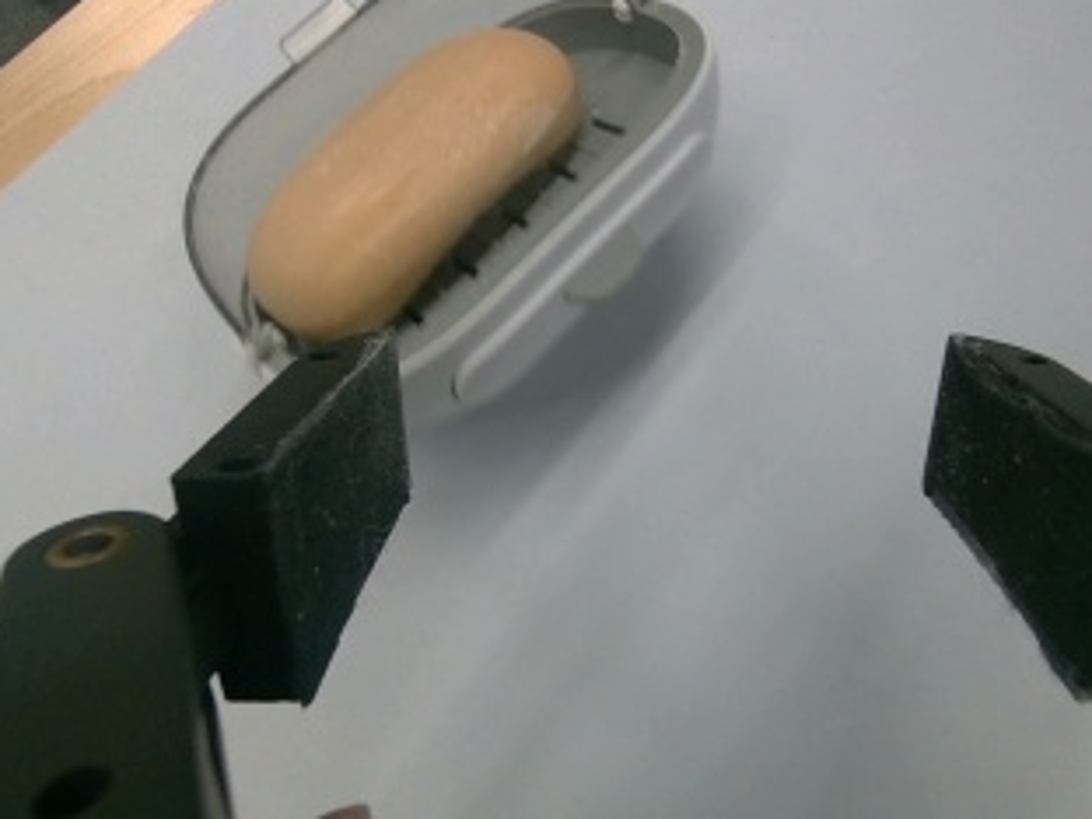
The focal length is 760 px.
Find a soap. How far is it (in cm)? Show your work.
Location: (474, 113)
Edge pixels: (272, 318), (544, 40)
Apparent size = √((544 - 272)² + (318 - 40)²) = 389 px
Physical size ≈ 8.7 cm
Depth = focal length · physical size / apparent size = 760 · 8.7 / 389 = 17.0 cm
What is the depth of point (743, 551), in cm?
19.6
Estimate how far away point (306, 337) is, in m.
0.163
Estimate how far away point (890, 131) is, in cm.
22.6
